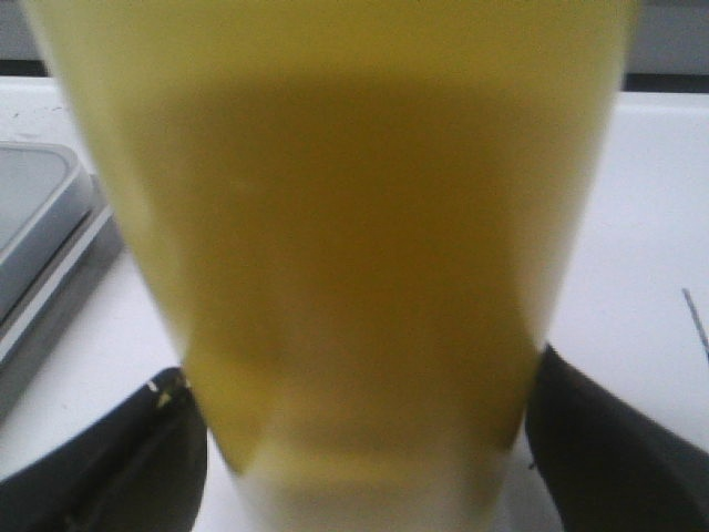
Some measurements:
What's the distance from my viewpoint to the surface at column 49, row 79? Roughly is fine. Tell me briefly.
Its depth is about 353mm.
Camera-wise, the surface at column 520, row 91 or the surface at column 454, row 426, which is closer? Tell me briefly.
Should be the surface at column 520, row 91.
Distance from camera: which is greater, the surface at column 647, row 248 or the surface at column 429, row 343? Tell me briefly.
The surface at column 647, row 248 is more distant.
